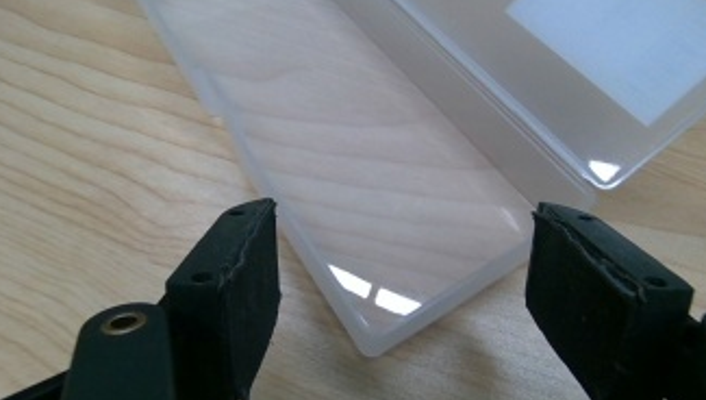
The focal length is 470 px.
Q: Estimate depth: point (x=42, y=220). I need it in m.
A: Roughly 0.134 m from the viewpoint.
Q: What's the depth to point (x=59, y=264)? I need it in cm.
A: The depth is 12.6 cm.
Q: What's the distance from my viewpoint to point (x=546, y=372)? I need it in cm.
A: Estimated at 11.4 cm.
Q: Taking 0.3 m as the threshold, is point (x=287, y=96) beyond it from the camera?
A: no
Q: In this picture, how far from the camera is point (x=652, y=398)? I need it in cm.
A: 6.7 cm, roughly.
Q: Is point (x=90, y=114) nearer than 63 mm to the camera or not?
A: no
